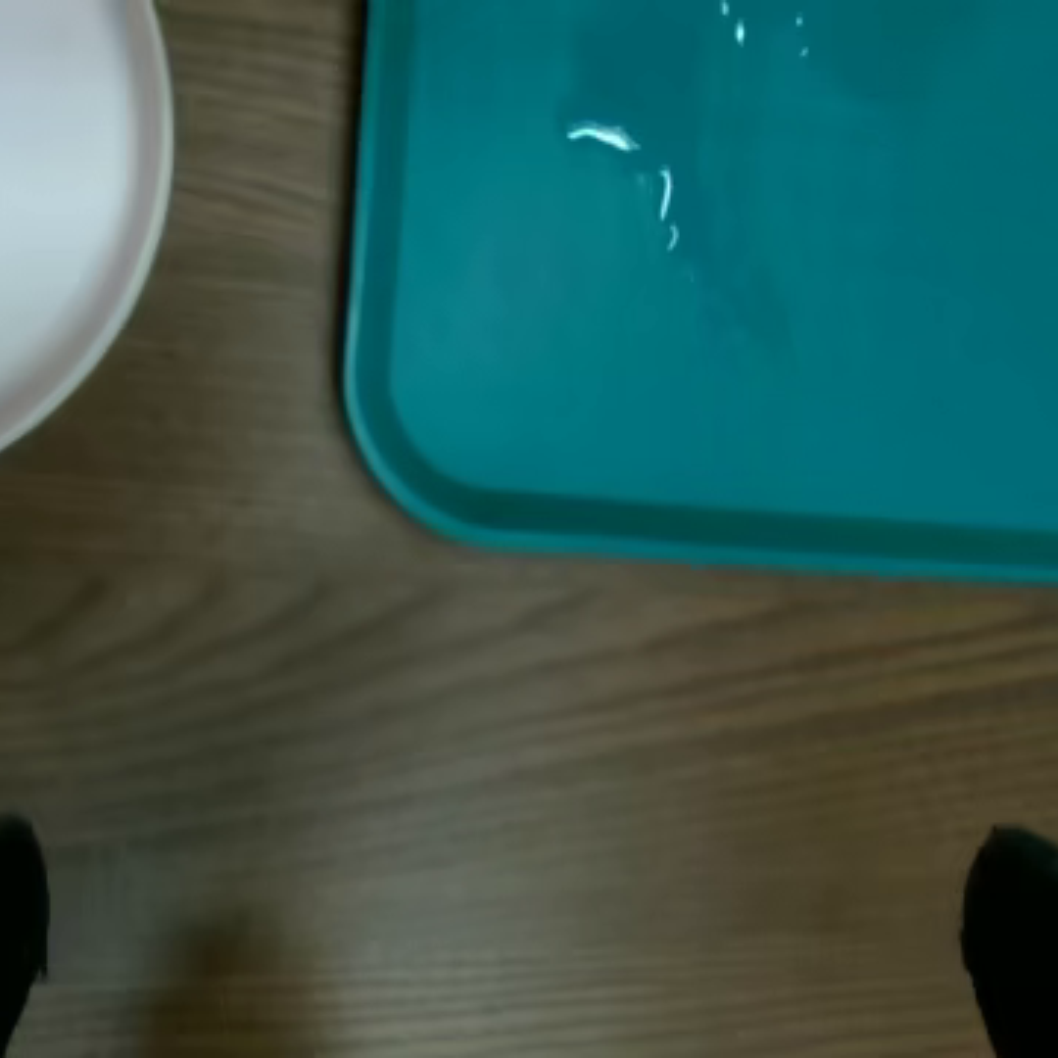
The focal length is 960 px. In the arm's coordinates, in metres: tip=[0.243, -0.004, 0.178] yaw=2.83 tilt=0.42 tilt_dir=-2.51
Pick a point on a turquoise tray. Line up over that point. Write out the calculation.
Turquoise tray: pixel (930, 289)
Where the gripper would land: (339, 570)
Gap right in the picture ~ 0.190 m
Gap up in the picture ~ 0.088 m
Picture right, in the arm's axes = (cos(yaw), sin(yaw)) = (cos(2.83), sin(2.83)) = (-0.952, 0.307)
Picture up, in the arm's axes = (-sin(yaw), cos(yaw)) = (-0.307, -0.952)
Move = gap right * picture right + gap up * picture up = 0.190 * (-0.952, 0.307) + 0.088 * (-0.307, -0.952) = (-0.208, -0.025) m
Target = tip + move = (0.243, -0.004) + (-0.208, -0.025) = (0.035, -0.029) m
Distance to move = sqrt((-0.208)**2 + (-0.025)**2) = 0.209 m
Lined up before moving (within 0.02 m)? 0.209 >= 0.02, so no
